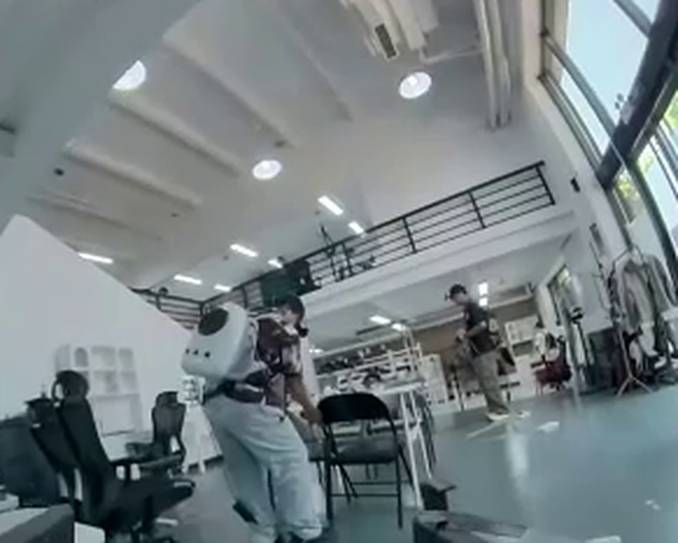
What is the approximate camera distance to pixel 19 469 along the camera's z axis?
1475 millimetres

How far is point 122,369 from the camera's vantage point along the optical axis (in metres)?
3.535

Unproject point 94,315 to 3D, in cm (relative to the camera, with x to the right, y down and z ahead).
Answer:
(-281.5, 43.5, 343.3)

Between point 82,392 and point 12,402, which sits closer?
point 82,392

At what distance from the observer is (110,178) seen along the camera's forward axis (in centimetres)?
571.8

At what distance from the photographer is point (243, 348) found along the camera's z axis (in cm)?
161.3

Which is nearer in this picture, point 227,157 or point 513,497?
point 513,497

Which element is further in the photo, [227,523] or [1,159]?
[227,523]

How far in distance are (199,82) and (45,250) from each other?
3.451m

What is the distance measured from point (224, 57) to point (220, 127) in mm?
1433

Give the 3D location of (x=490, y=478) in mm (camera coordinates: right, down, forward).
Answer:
(1085, 1318, 2131)

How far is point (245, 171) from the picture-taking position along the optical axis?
23.823 feet

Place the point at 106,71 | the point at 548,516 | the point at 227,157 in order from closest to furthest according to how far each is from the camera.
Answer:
the point at 106,71 < the point at 548,516 < the point at 227,157

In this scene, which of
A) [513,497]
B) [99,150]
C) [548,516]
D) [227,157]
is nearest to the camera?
[548,516]

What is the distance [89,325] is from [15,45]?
3.160 meters

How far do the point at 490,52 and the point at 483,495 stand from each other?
5342mm

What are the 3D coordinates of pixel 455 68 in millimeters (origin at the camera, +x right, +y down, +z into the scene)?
(1963, -3254, 5625)

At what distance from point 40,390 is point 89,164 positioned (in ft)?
14.688

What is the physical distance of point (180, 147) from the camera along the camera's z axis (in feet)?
19.837

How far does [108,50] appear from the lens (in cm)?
115.2

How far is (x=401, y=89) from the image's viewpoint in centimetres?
535.0

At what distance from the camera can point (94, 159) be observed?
5152 millimetres

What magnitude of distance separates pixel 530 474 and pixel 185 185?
24.239 feet
